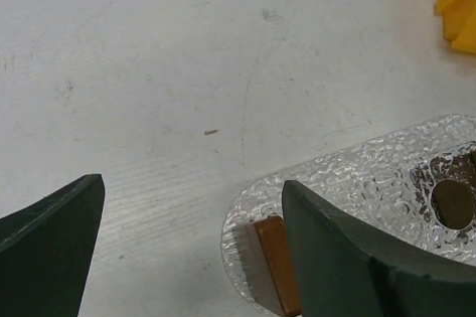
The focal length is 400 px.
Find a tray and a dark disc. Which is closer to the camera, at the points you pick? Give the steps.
Tray: at (357, 187), depth ≈ 34.1 cm
Dark disc: at (454, 203), depth ≈ 30.4 cm
Compare the depths: 30.4 < 34.1
Answer: dark disc
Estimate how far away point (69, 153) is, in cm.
31.9
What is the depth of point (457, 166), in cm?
29.3
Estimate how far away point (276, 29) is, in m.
0.370
